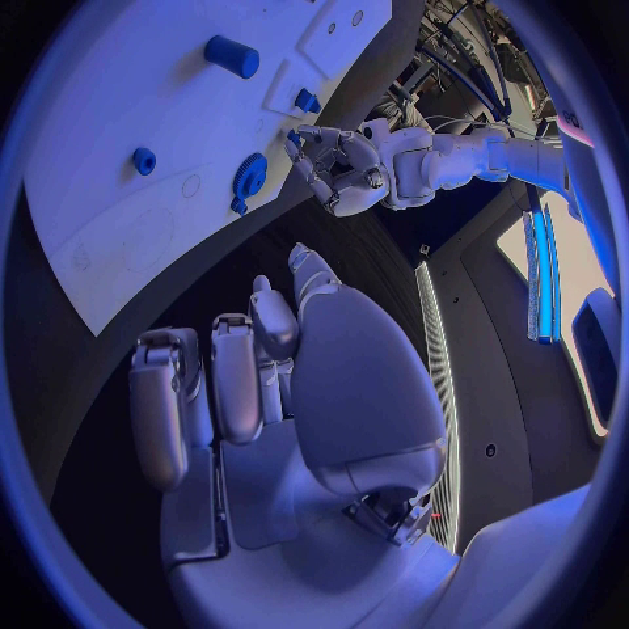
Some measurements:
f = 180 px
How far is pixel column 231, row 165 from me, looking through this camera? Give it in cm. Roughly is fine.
18
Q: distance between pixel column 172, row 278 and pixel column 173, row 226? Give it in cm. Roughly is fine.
10
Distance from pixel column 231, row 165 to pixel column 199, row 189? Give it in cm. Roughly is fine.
5
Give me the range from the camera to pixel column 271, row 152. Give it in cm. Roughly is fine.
23
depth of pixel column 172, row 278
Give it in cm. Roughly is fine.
23
